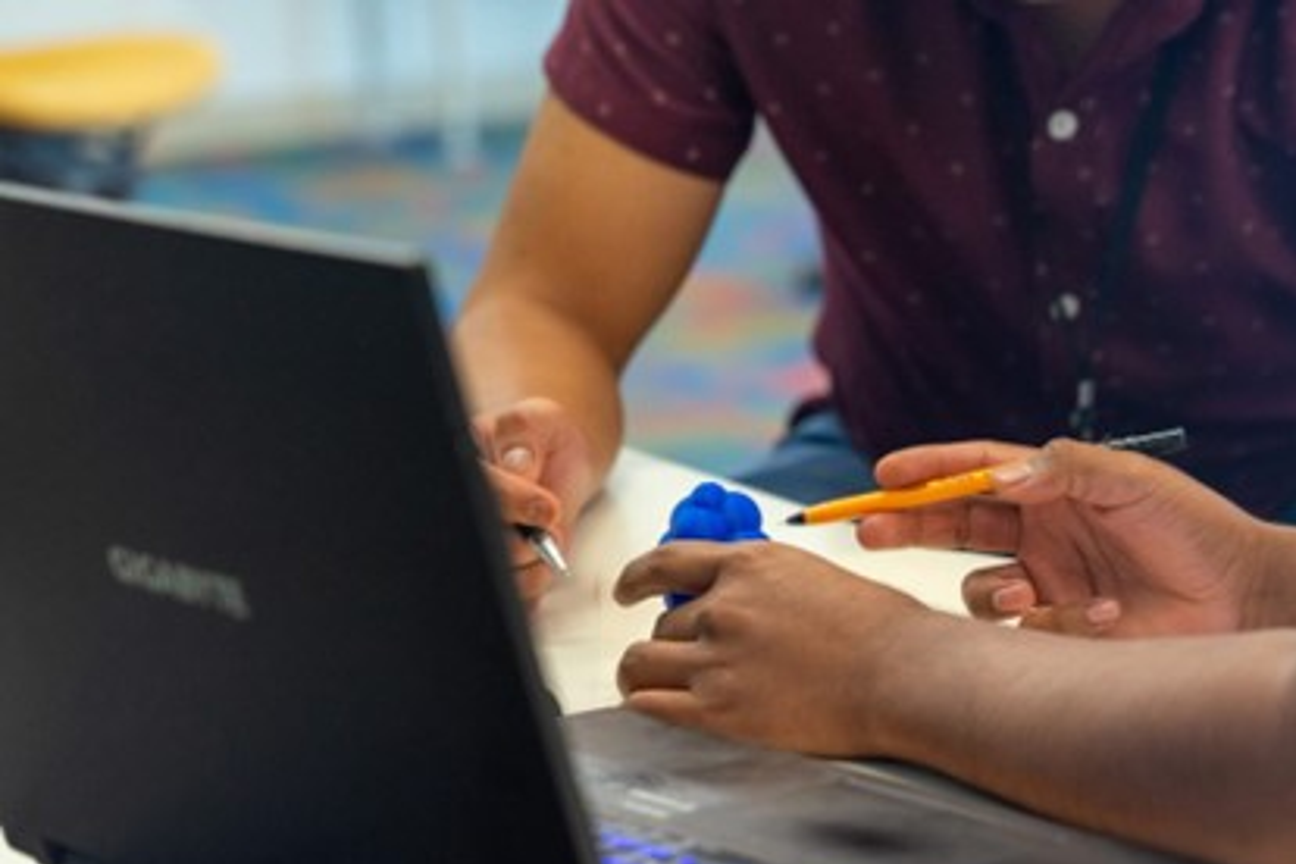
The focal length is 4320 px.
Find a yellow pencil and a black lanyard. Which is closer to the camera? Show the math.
Yellow pencil: pixel (956, 486), depth ≈ 151.4 cm
Black lanyard: pixel (1122, 233), depth ≈ 182.6 cm
Depths: 151.4 < 182.6
Closer: yellow pencil
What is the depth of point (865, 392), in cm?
196.6
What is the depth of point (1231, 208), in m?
1.822
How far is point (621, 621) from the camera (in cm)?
155.4
